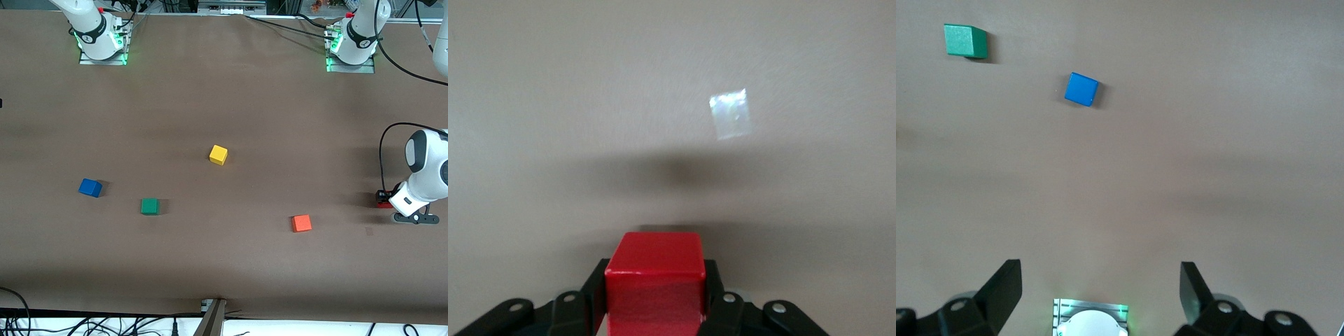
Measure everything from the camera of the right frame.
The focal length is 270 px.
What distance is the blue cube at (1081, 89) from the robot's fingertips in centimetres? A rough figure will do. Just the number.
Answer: 39
